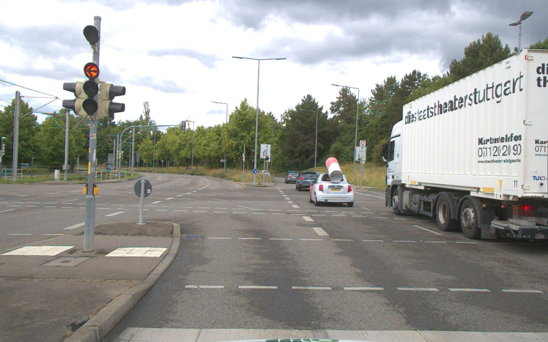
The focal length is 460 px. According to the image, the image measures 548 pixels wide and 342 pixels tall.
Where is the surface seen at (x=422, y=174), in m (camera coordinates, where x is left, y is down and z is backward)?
(-4.34, 0.19, -13.89)

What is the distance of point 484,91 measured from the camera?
10.0 m

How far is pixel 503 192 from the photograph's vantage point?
921 cm

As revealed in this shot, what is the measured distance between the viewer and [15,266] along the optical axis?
6.81 meters

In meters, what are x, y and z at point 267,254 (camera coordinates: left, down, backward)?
(0.20, 1.49, -8.34)

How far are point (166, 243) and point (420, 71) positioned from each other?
68.1m

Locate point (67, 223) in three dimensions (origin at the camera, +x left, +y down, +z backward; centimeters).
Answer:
(554, 138, -1212)

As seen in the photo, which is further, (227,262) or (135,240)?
(135,240)

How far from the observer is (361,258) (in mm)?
7905

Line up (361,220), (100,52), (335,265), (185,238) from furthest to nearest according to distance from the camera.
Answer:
(361,220), (185,238), (100,52), (335,265)

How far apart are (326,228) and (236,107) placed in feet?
171

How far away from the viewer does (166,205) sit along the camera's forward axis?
1879cm

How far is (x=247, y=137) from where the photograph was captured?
61.5m

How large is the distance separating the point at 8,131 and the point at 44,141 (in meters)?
4.93

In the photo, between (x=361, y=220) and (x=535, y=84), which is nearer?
(x=535, y=84)

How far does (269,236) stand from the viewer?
33.7ft

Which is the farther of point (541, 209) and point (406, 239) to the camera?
point (406, 239)

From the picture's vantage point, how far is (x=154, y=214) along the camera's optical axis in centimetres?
1491

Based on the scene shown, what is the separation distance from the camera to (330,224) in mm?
12940

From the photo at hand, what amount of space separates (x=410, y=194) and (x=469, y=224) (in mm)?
4080

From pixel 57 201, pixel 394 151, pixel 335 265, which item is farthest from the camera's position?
pixel 57 201

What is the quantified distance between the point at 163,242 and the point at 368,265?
4.13 meters

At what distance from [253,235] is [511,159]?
5655mm
